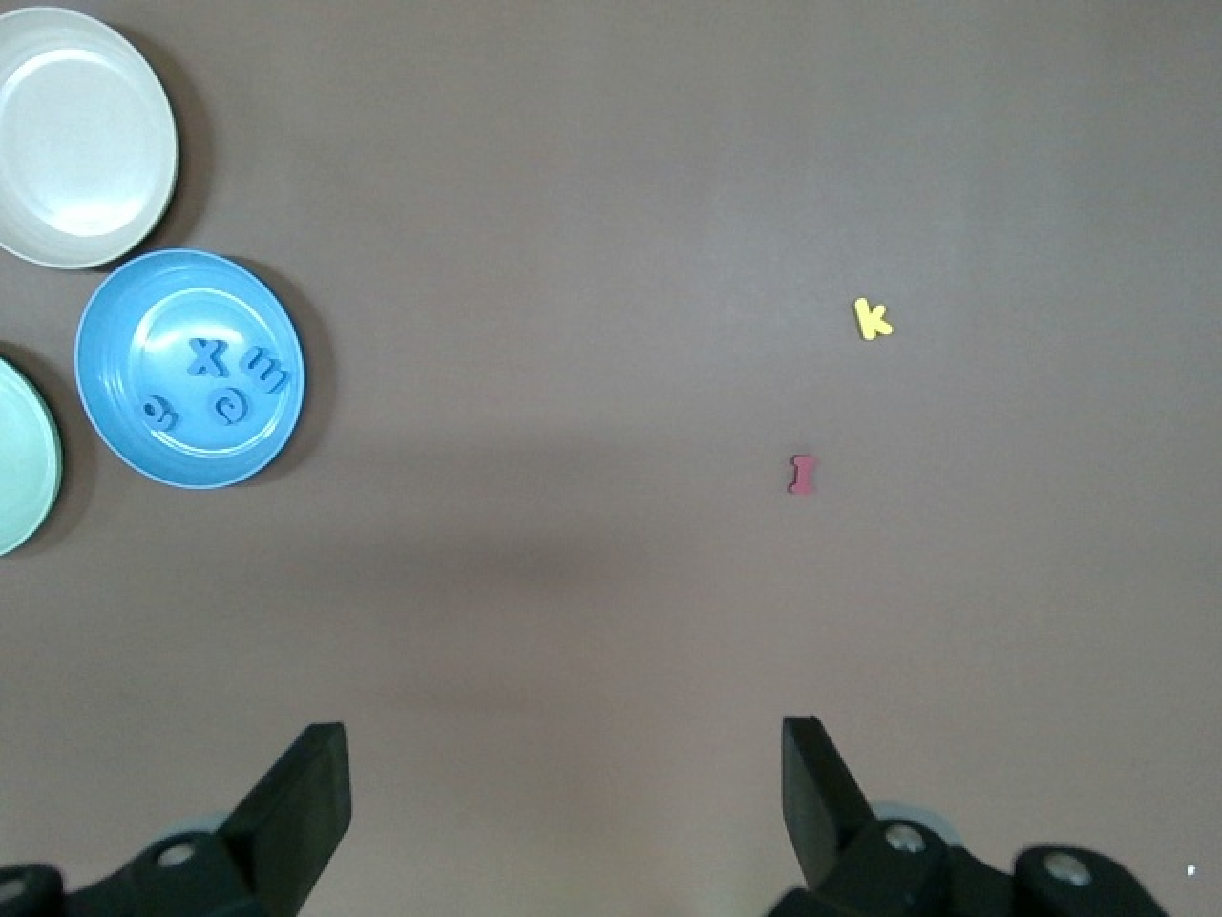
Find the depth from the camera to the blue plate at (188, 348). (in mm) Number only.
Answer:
622
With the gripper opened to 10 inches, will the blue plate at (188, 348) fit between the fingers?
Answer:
Yes
